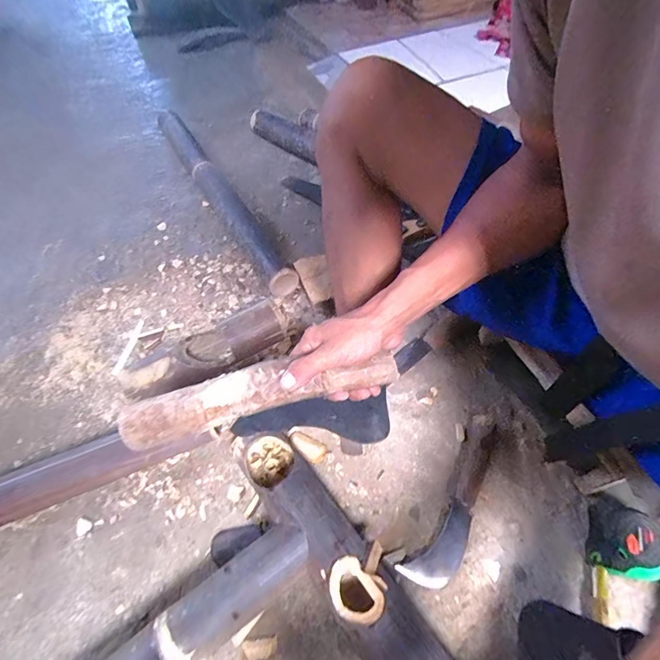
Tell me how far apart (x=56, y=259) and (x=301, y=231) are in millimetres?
519

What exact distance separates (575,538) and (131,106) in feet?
4.934

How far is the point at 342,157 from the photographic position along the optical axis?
0.488 meters

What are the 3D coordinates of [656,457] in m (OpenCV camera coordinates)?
(0.290, 0.114, 0.332)

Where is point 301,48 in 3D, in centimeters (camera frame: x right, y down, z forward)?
(-10.9, -107.6, 142.6)

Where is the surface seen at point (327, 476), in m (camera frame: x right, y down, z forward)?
(-0.003, 0.213, 0.543)

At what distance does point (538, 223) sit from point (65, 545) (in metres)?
0.690

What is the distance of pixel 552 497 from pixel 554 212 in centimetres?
38.2

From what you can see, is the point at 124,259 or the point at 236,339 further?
the point at 124,259

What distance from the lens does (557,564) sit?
18.30 inches

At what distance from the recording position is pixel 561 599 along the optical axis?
443mm

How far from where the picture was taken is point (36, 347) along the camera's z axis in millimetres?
682

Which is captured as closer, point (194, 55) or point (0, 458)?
point (0, 458)

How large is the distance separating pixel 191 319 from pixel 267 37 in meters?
1.666

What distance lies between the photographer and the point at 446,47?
131.7cm

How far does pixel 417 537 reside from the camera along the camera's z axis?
1.615ft

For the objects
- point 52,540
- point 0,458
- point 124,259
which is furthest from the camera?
point 124,259

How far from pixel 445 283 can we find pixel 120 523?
1.726 feet

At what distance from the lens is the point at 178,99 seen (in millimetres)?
1244

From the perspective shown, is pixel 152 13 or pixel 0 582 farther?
pixel 152 13

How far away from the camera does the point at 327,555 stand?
0.424 meters

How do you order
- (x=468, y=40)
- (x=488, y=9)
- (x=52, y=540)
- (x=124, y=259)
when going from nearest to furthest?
(x=52, y=540)
(x=124, y=259)
(x=468, y=40)
(x=488, y=9)

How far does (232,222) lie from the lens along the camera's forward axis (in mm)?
802
